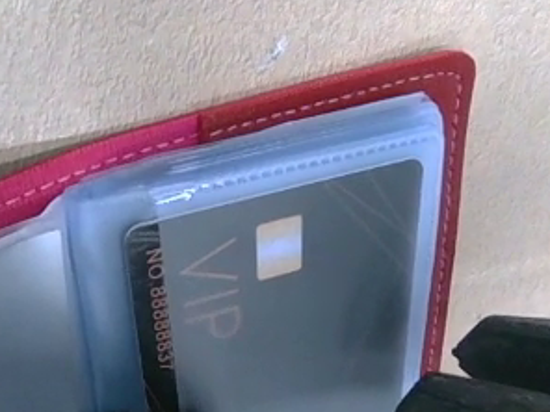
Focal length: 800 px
From where this photo was taken, how far away is the point at <285, 309>? No need to be exact. Tell me briefly.
6 in.
From where this photo was taken, how far away is the point at <95, 333>? No need to be exact. Tell me briefly.
5 in.
From where this photo was taken, how far away is the point at <17, 158>? No need to be exact. Tell me briefly.
5 in.
From where this photo was taken, how far away is the point at <240, 91>? No need to be exact. Tell me briefly.
5 in.
From where this photo was taken, how far away is the point at <339, 225>? No need to be exact. Tell me briefly.
6 in.
From where this photo was taken, how far away is the point at <537, 386>? No need to be exact. Tell me briefly.
6 in.
Camera-to-point at <500, 255> range? No need to be exact. Tell me briefly.
It's roughly 8 in from the lens.
